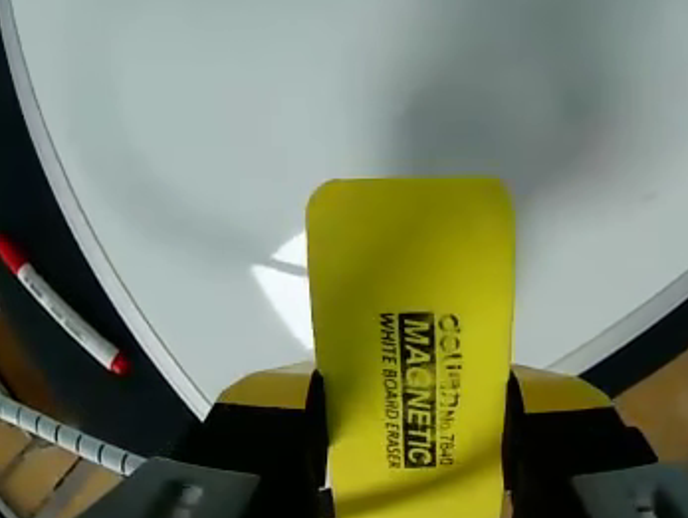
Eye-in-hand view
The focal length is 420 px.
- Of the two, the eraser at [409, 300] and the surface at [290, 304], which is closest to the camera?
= eraser at [409, 300]
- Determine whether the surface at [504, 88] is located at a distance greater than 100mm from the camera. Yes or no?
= Yes.
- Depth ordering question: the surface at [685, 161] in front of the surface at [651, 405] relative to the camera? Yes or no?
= Yes.
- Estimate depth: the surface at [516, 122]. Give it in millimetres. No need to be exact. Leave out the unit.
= 169
